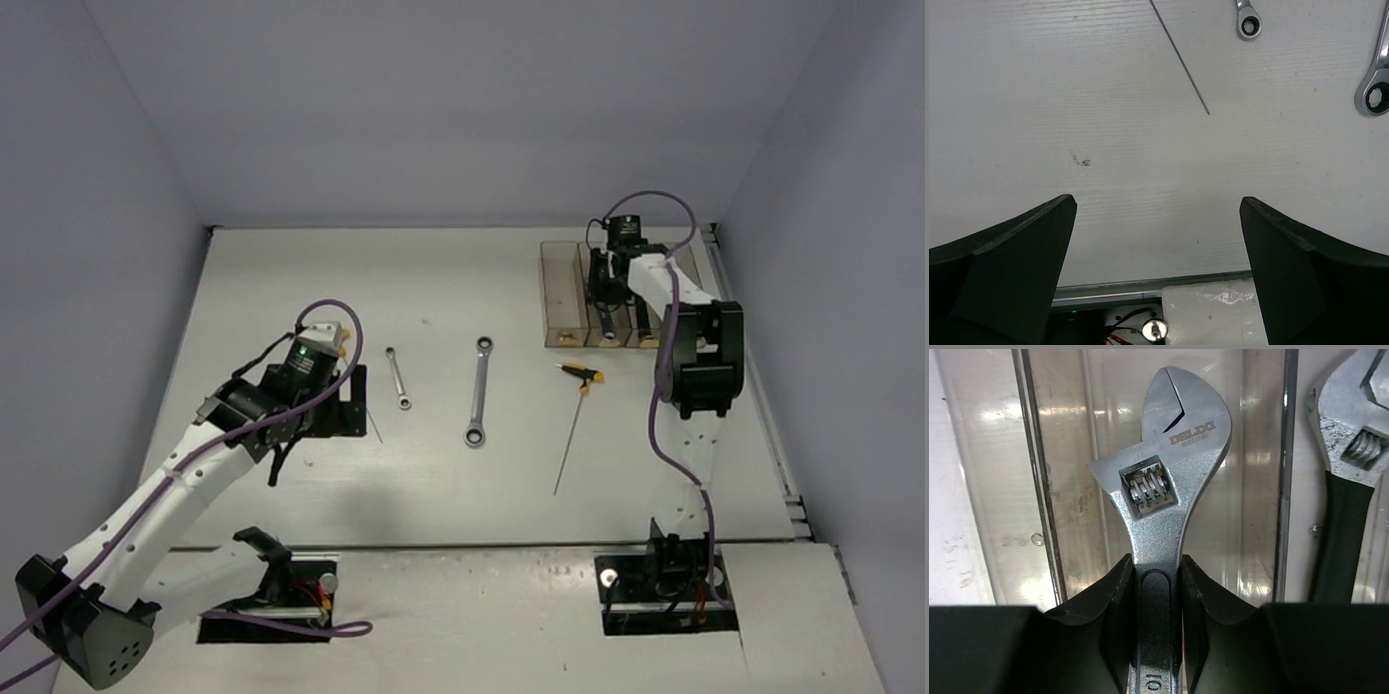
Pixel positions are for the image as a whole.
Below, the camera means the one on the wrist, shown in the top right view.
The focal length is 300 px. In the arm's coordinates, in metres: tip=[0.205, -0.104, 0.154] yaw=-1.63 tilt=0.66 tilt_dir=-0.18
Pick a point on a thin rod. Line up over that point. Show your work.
Thin rod: at (1174, 46)
Spot straight below the gripper: (1149, 152)
Gap right in the picture ≈ 0.023 m
Gap up in the picture ≈ 0.097 m
Picture right, in the arm's axes = (cos(yaw), sin(yaw)) = (cos(-1.63), sin(-1.63)) = (-0.059, -0.998)
Picture up, in the arm's axes = (-sin(yaw), cos(yaw)) = (0.998, -0.059)
Move = gap right × picture right + gap up × picture up = 0.023 × (-0.059, -0.998) + 0.097 × (0.998, -0.059) = (0.095, -0.029) m
New position = tip + move = (0.205, -0.104) + (0.095, -0.029) = (0.300, -0.133) m
Distance to move = √(0.095² + (-0.029)²) = 0.099 m
Lined up already (within 0.02 m)? 0.099 ≥ 0.02, so no
